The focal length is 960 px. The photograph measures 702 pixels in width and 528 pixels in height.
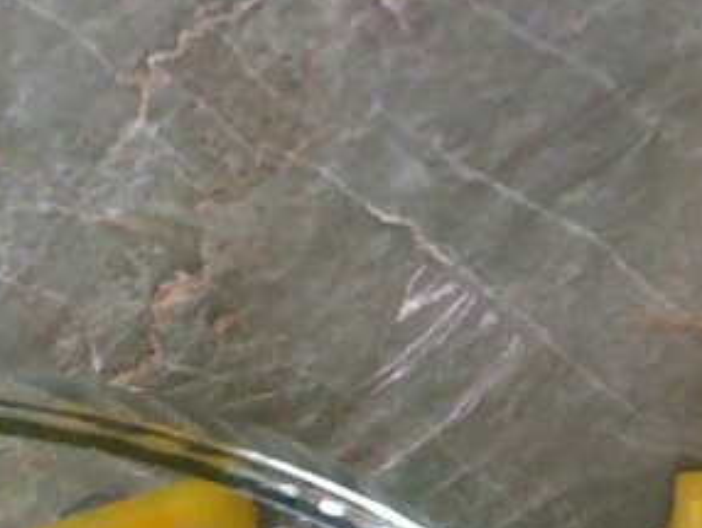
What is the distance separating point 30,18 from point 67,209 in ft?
0.055

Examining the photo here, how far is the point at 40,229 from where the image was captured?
8.3 cm

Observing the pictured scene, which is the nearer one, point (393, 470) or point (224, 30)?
point (224, 30)

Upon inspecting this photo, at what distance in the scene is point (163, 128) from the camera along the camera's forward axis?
75mm

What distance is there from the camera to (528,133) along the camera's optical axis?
0.230ft

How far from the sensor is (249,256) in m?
0.081

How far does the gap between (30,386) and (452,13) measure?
0.179 feet

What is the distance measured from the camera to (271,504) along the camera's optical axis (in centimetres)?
9.5

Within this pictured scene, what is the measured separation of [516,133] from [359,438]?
3.5 cm

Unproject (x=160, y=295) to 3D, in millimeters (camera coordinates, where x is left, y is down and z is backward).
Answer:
(16, 3, -85)

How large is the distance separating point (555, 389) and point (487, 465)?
0.038 ft

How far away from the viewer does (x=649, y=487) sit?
89mm

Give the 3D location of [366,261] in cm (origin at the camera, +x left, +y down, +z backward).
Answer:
(-0.1, 0.0, -8.0)

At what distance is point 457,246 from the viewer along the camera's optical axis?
77mm

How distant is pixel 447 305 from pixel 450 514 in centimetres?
2.6

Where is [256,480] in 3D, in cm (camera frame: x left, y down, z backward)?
(0.9, 2.0, -9.4)

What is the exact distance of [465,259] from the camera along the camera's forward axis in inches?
3.06

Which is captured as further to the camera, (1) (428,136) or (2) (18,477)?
(2) (18,477)

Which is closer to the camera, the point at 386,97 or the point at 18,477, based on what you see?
the point at 386,97

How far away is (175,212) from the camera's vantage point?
8.0 cm

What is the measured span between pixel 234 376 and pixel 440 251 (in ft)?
0.078
